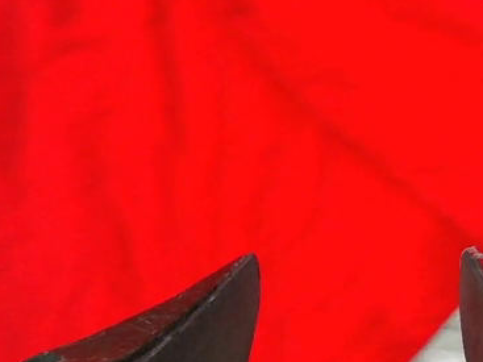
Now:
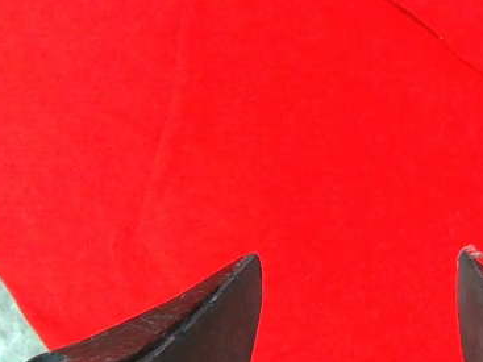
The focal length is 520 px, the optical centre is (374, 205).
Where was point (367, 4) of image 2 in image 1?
[204, 38]
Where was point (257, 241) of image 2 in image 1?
[73, 297]
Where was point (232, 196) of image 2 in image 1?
[43, 245]
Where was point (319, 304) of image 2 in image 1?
out of view
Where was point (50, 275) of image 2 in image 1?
out of view
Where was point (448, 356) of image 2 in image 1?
out of view
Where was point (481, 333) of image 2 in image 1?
on the gripper
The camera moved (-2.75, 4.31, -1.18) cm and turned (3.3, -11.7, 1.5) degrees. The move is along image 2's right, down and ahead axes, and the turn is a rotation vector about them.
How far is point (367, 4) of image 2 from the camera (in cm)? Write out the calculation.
Same point in image 1: (204, 38)
Lens distortion: small
With the camera's turn undone = (204, 38) rotated by (-3.3, 11.7, -1.5) degrees = (314, 80)
Shift in y = 80 − 4 = 76 px
Pixels from centre = 80 − 205 = -125 px
Depth = (focal length × move down − pixels from centre × move ahead) / shift = (520 × 4.31 − (-125) × (-1.18)) / 76 = (2241.2 − 147.5) / 76 = 2093.7 / 76 = 27.5 cm
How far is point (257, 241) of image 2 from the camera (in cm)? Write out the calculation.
Same point in image 1: (73, 297)
Lens distortion: small
With the camera's turn undone = (73, 297) rotated by (-3.3, 11.7, -1.5) degrees = (201, 325)
Shift in y = 325 − 241 = 84 px
Pixels from centre = 325 − 205 = 120 px
Depth = (focal length × move down − pixels from centre × move ahead) / shift = (520 × 4.31 − 120 × (-1.18)) / 84 = (2241.2 − (-141.6)) / 84 = 2382.8 / 84 = 28.4 cm
